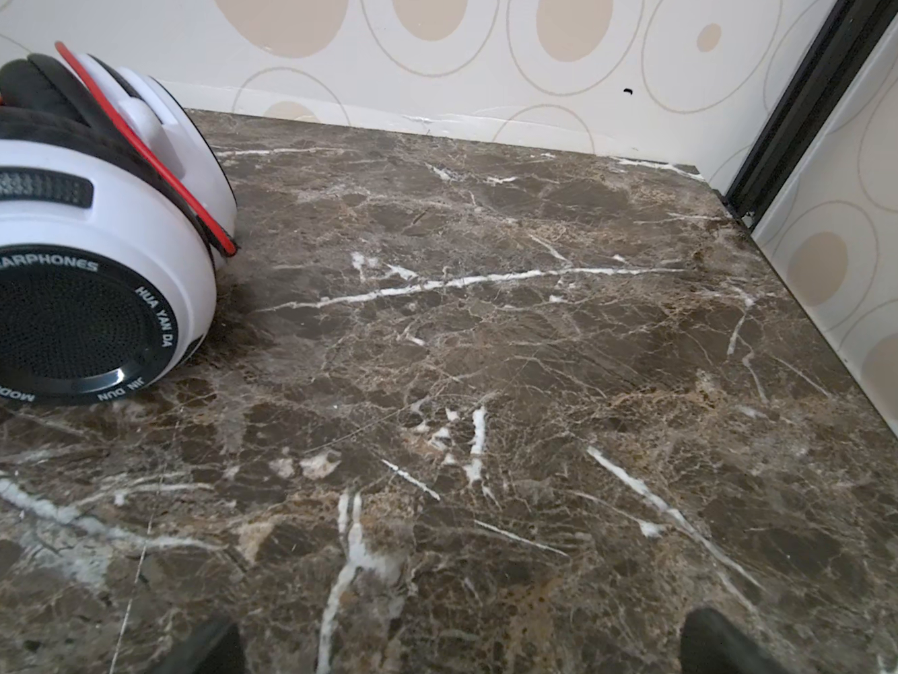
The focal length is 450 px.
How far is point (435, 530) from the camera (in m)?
0.18
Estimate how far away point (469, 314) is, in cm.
26.4
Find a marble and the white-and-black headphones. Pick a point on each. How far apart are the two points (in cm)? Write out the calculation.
Marble: pixel (515, 425), depth ≈ 21.9 cm
White-and-black headphones: pixel (36, 221), depth ≈ 13.7 cm
Difference across the image ≈ 16.9 cm
Depth difference = 21.9 - 13.7 = 8.2 cm
Distance = √(difference across the image² + depth difference²) = √(16.9² + 8.2²) = 18.8 cm
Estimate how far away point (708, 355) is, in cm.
26.8
